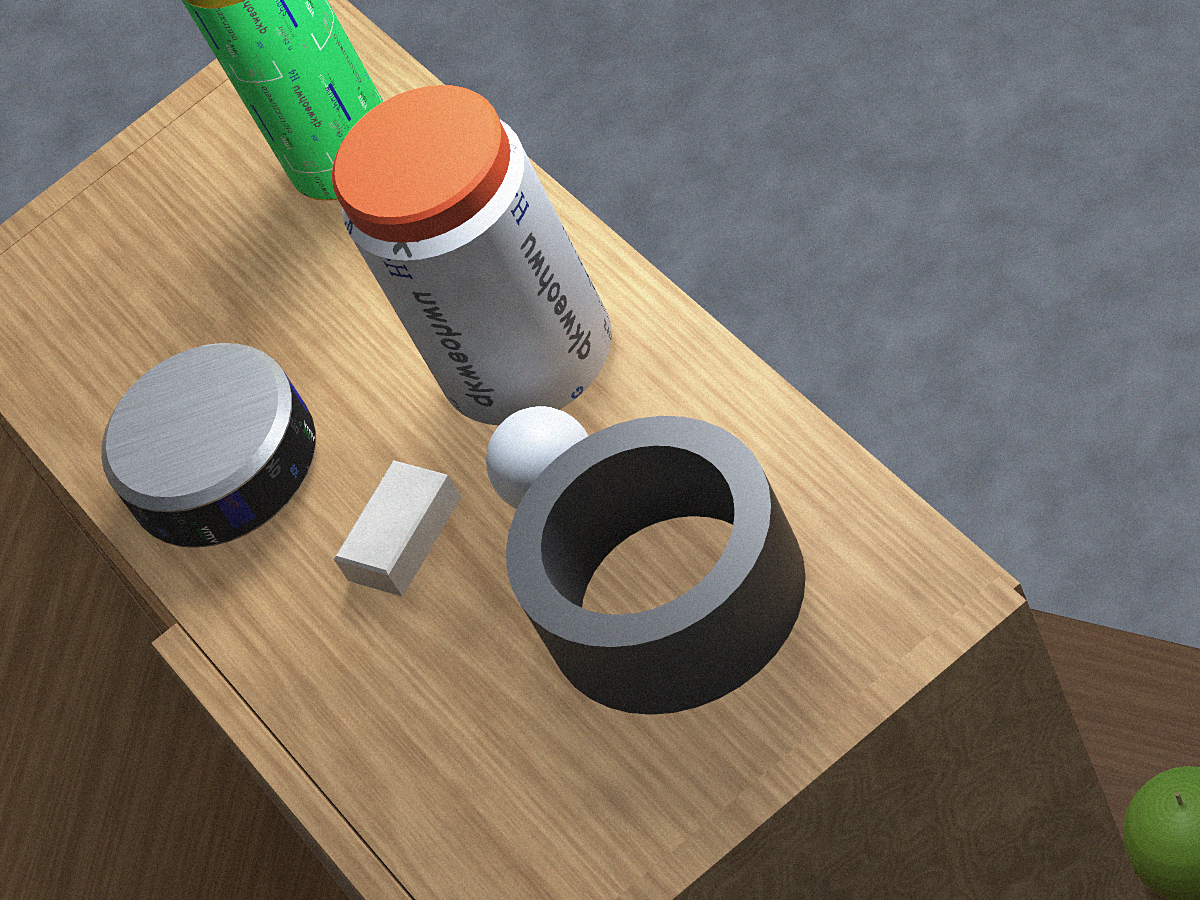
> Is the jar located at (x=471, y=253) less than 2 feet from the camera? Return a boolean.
False
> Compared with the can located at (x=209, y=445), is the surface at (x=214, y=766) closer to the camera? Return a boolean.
False
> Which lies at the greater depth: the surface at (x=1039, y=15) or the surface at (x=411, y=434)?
The surface at (x=1039, y=15)
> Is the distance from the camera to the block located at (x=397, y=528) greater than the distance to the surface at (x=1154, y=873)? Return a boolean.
False
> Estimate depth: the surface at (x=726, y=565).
~4.0 feet
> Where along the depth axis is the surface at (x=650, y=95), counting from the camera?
~11.9 feet
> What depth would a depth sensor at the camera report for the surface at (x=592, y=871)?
~4.0 feet
